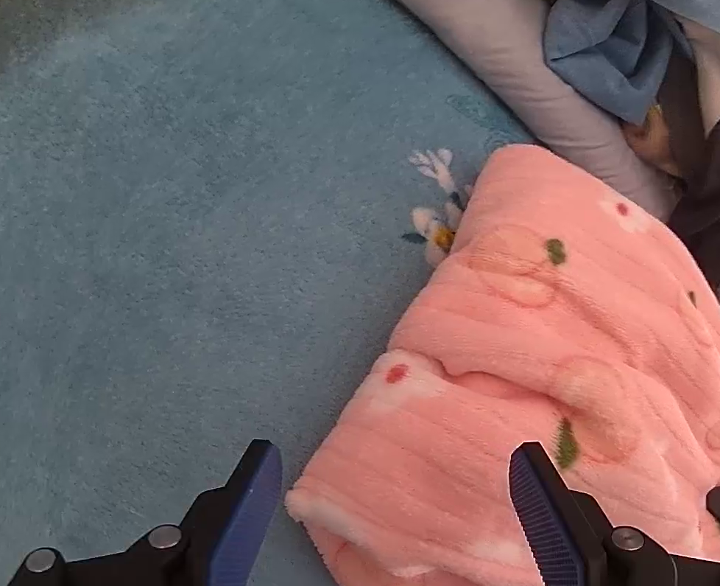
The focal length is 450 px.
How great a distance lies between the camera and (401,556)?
0.442 feet

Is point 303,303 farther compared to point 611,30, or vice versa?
point 611,30

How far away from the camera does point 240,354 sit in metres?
0.18

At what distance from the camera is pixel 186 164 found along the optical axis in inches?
7.42

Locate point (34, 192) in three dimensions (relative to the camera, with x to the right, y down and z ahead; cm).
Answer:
(-13.8, -4.5, 15.2)

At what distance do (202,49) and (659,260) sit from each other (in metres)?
0.26

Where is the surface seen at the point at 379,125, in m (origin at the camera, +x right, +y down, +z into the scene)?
(0.010, -0.097, 0.250)

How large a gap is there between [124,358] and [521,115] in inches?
12.01

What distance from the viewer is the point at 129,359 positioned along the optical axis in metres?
0.16

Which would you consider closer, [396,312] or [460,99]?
[396,312]

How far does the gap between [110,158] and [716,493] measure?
0.38m

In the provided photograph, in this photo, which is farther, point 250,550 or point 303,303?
point 303,303

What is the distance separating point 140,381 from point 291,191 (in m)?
0.11

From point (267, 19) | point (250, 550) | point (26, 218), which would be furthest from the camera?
point (267, 19)

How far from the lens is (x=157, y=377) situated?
16.4 cm

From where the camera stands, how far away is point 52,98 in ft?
0.53

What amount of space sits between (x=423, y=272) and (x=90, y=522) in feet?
0.66

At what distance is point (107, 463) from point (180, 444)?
0.105 ft

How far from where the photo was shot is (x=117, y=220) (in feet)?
0.55

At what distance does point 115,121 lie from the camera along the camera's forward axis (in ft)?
0.57

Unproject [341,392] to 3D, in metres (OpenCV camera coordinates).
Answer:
(-0.008, 0.045, 0.202)

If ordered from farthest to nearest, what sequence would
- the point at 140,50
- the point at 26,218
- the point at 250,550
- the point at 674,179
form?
the point at 674,179 > the point at 140,50 > the point at 26,218 > the point at 250,550

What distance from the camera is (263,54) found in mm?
220
